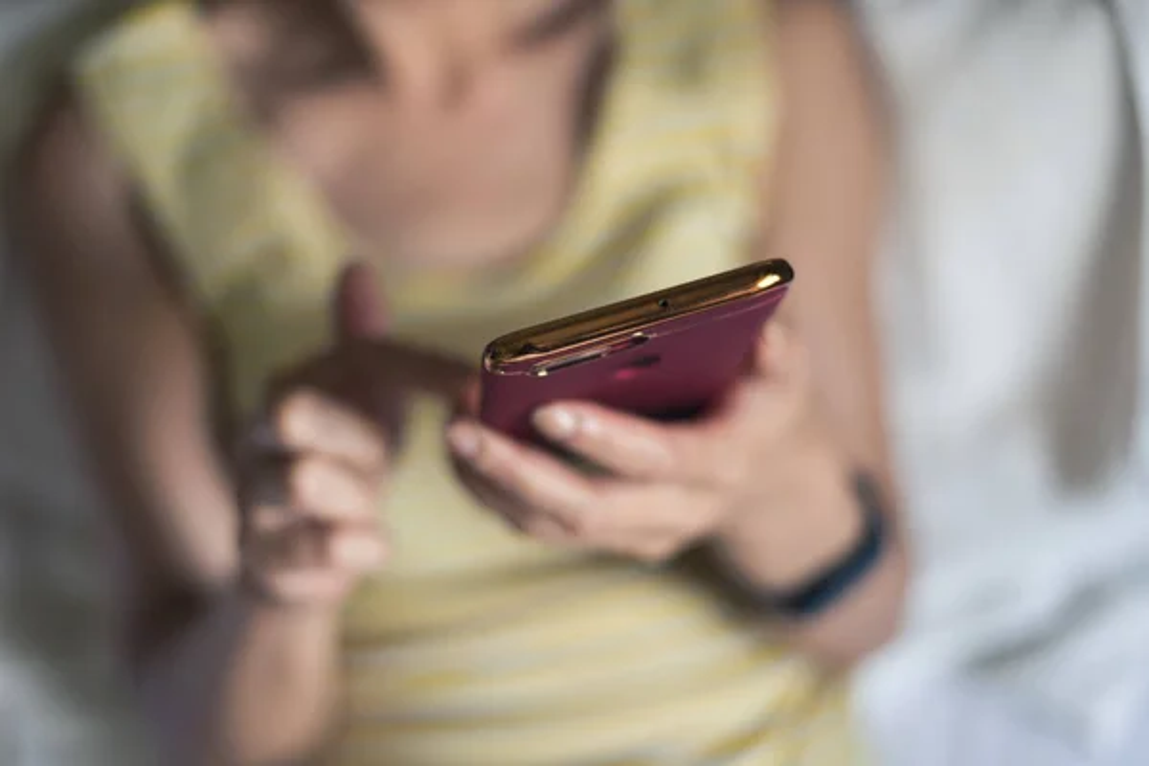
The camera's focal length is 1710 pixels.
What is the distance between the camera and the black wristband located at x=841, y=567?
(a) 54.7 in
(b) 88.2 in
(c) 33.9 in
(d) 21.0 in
d
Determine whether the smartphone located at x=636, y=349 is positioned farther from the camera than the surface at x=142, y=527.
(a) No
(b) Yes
a
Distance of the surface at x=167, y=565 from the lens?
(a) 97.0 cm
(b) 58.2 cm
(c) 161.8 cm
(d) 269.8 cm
b
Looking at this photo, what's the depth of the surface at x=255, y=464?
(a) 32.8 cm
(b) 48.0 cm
b
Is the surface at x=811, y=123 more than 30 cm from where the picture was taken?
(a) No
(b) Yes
b
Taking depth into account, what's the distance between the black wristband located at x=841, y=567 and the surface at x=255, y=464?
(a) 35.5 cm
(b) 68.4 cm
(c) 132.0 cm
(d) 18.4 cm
d
